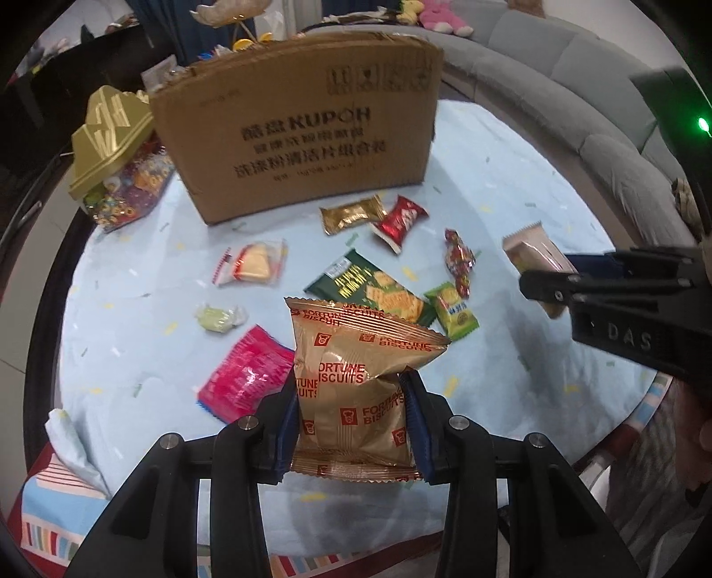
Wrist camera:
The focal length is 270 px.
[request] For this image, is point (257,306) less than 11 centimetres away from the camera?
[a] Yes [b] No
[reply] [b] No
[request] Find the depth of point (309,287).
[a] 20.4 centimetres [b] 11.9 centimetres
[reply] [a] 20.4 centimetres
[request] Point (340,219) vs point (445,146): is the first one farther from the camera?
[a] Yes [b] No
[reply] [b] No
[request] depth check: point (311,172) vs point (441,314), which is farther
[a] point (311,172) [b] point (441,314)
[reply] [a] point (311,172)
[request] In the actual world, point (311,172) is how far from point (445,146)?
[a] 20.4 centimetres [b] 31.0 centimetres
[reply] [a] 20.4 centimetres
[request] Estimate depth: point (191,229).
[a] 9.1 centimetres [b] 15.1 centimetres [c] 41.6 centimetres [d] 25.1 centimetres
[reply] [d] 25.1 centimetres
